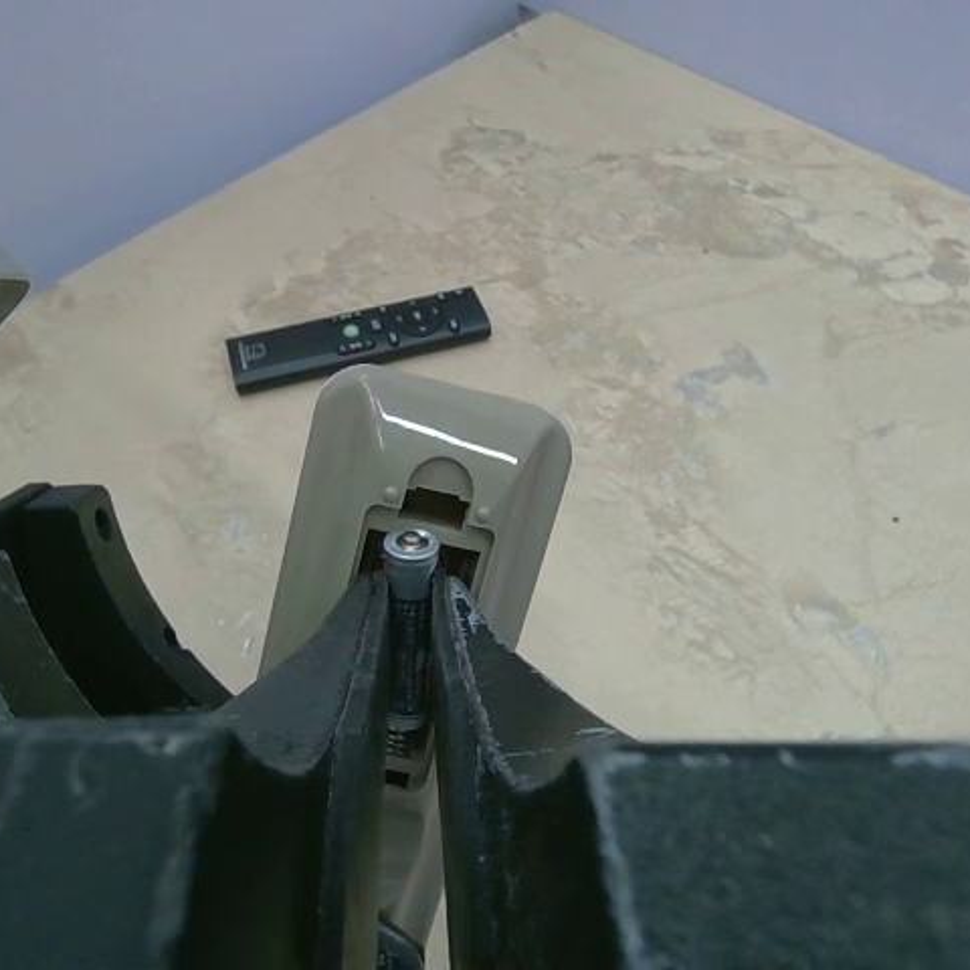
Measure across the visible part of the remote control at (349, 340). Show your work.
Physical size: about 14.9 cm
Edge pixels: (230, 367), (483, 311)
Size in pixels = sqrt((483 - 230)^2 + (367 - 311)^2) = 259 px
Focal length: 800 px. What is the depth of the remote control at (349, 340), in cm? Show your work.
Depth = focal length * physical size / size in pixels = 800 * 14.9 / 259 = 46.0 cm
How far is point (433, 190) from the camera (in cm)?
55.1
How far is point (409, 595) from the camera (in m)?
0.136
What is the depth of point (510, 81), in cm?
62.6
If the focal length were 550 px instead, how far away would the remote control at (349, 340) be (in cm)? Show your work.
Depth = focal length * physical size / size in pixels = 550 * 14.9 / 259 = 31.6 cm
